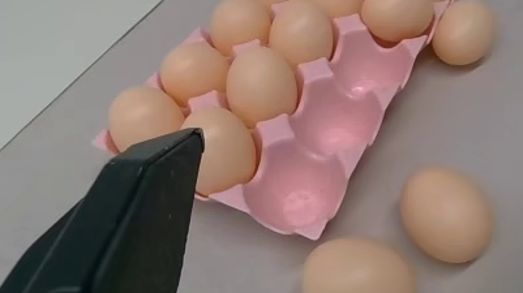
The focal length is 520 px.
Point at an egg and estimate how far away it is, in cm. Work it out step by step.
Position in the image: (358, 281)
Opposite edges: (303, 285), (416, 285)
Size in pixels = 416 - 303 = 113 px
Physical size ~ 4.7 cm
Depth = focal length * physical size / size in pixels = 520 * 4.7 / 113 = 21.6 cm
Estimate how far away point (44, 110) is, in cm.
32.4
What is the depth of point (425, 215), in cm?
22.7
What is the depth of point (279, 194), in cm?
25.9
